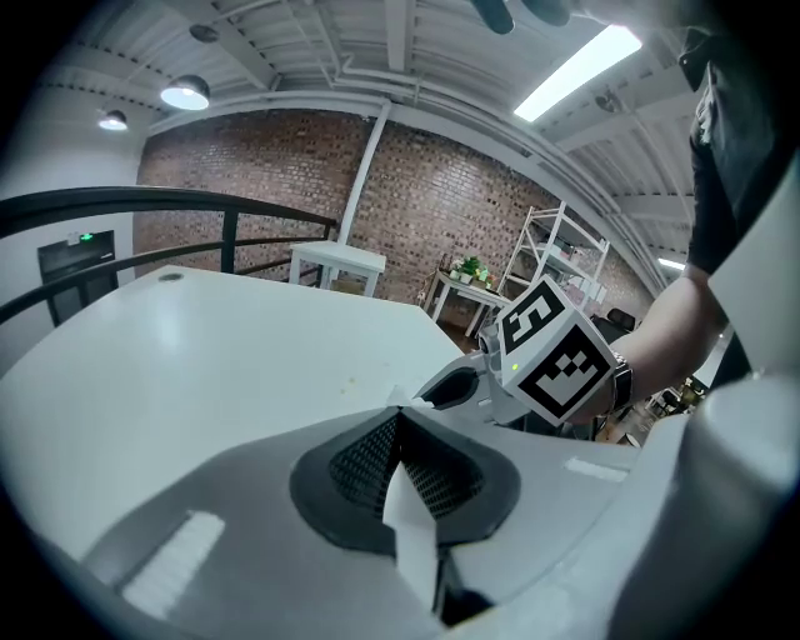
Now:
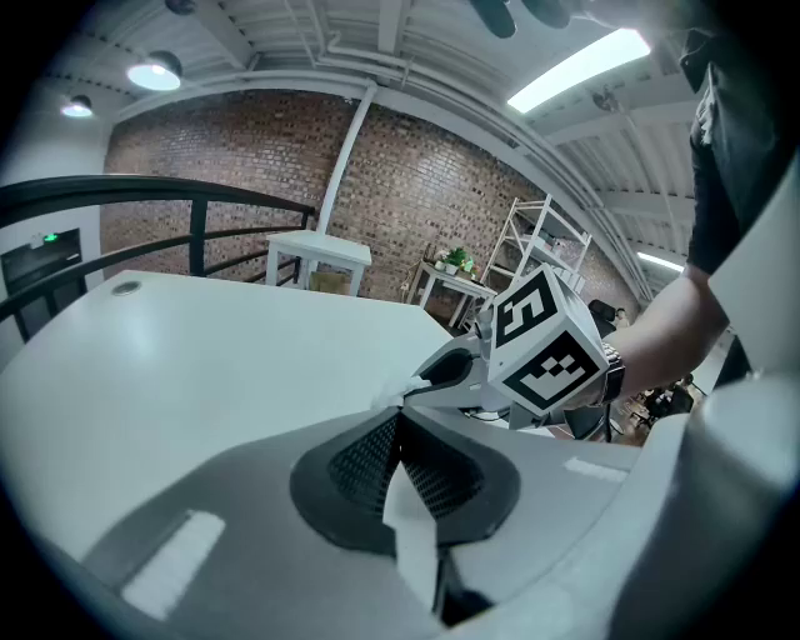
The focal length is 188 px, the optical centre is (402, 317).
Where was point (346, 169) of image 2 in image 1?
[365, 183]
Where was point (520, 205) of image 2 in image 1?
[536, 214]
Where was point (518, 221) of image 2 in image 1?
[534, 230]
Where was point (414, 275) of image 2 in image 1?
[430, 285]
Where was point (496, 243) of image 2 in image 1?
[513, 252]
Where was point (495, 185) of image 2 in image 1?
[510, 195]
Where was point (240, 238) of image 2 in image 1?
[267, 246]
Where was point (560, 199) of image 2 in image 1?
[577, 206]
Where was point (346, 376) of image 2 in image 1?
[336, 347]
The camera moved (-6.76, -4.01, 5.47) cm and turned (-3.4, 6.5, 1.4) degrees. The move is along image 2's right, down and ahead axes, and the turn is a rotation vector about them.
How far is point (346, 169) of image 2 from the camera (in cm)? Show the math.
Match in image 1: (365, 183)
Lens distortion: too large to triangulate
Depth ≈ 168.5 cm
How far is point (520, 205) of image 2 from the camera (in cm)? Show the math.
Match in image 1: (536, 214)
Lens distortion: too large to triangulate
Depth ≈ 202.5 cm
